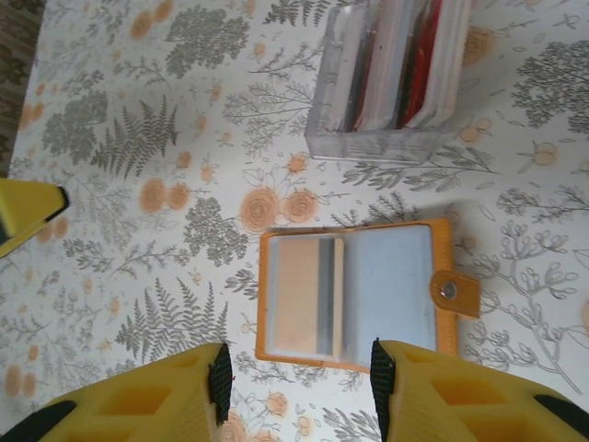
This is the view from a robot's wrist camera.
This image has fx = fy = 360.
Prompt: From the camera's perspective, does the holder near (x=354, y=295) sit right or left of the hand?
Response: right

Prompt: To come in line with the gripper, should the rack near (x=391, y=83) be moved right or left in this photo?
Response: left

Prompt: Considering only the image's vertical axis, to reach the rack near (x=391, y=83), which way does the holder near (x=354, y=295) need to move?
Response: up

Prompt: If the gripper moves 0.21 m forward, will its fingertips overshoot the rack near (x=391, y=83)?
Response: Yes.

